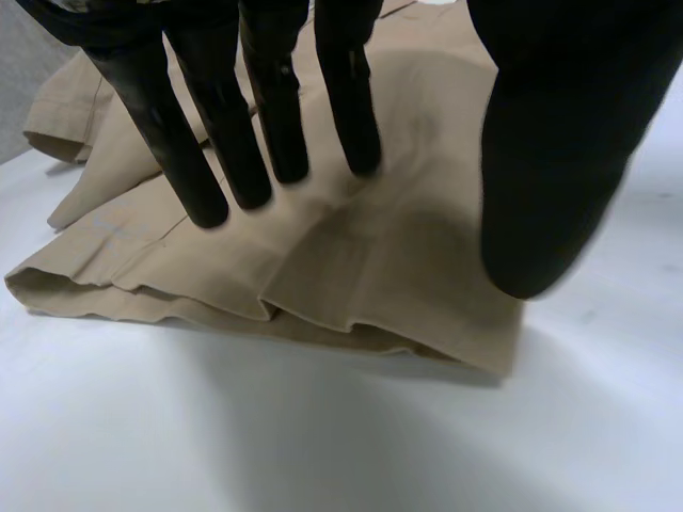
1. Along the viewing direction, how far away is the surface at (5, 146)?
[A] 36 cm
[B] 61 cm
[B]
2. From where this photo was taken, how far away is the surface at (20, 18)?
[A] 21 cm
[B] 58 cm
[C] 35 cm
[B]
3. What distance separates the surface at (20, 18) from the surface at (5, 177)?
[A] 23 cm
[B] 14 cm
[A]
4. depth from camera for the surface at (10, 132)
[A] 25 cm
[B] 39 cm
[C] 61 cm
[D] 96 cm
[C]
5. Depth reading at the surface at (64, 61)?
[A] 63 cm
[B] 45 cm
[C] 32 cm
[A]
6. Please tell me the depth of the surface at (35, 72) as seen from the camera.
[A] 61 cm
[B] 90 cm
[A]
